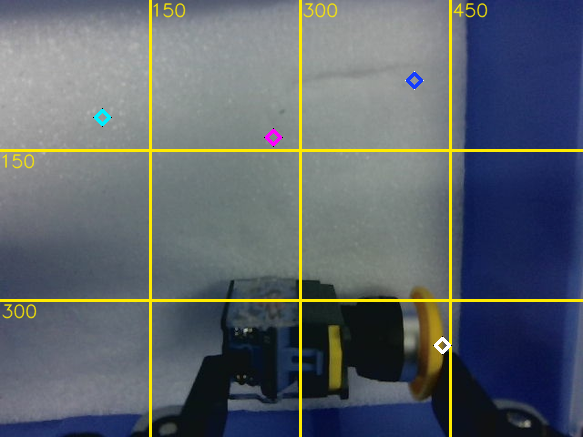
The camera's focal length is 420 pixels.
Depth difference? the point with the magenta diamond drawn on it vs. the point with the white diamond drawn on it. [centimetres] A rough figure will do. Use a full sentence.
The extra depth of the point with the magenta diamond drawn on it over the point with the white diamond drawn on it is 2 cm.
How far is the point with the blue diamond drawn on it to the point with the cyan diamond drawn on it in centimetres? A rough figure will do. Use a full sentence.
The direct distance between the point with the blue diamond drawn on it and the point with the cyan diamond drawn on it works out to 11 cm.
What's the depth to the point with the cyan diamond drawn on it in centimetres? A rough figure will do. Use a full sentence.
Looking through the camera, the point with the cyan diamond drawn on it is about 15 cm away.
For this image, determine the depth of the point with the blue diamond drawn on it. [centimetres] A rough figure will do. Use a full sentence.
The range from the camera to the point with the blue diamond drawn on it is 15 cm.
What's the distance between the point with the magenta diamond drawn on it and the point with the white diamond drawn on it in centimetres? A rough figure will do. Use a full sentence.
The distance from the point with the magenta diamond drawn on it to the point with the white diamond drawn on it is 9 cm.
